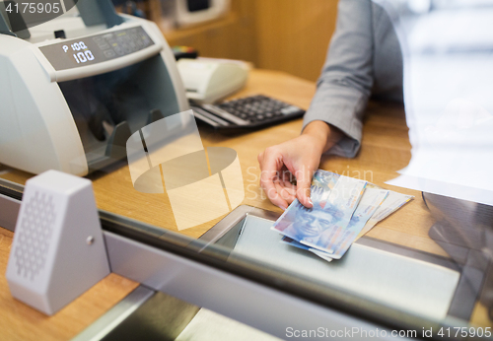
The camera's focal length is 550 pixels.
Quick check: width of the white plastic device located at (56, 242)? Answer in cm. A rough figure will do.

9 centimeters

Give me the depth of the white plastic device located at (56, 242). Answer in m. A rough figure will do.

0.53 meters

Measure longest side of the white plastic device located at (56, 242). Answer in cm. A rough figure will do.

14 centimeters

